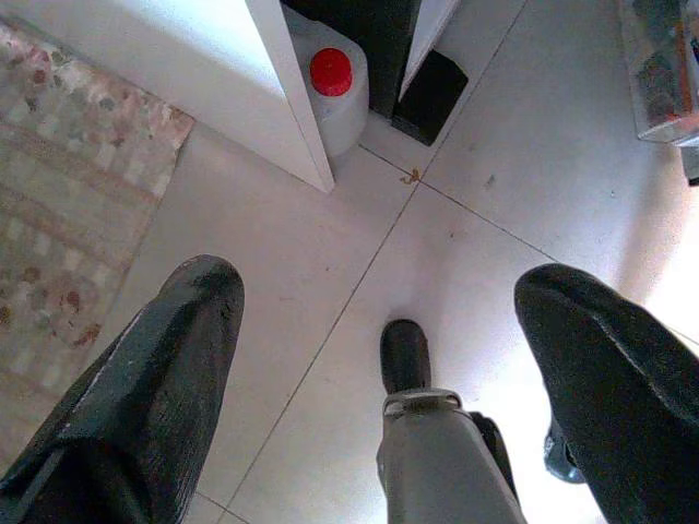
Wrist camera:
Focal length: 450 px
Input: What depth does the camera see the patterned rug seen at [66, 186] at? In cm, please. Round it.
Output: 67
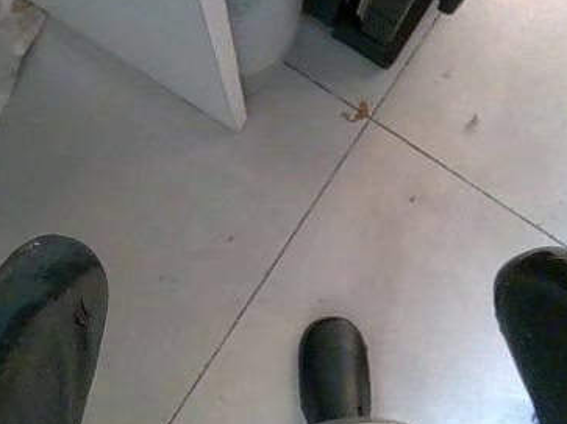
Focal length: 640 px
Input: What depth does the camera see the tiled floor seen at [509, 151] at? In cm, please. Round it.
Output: 65
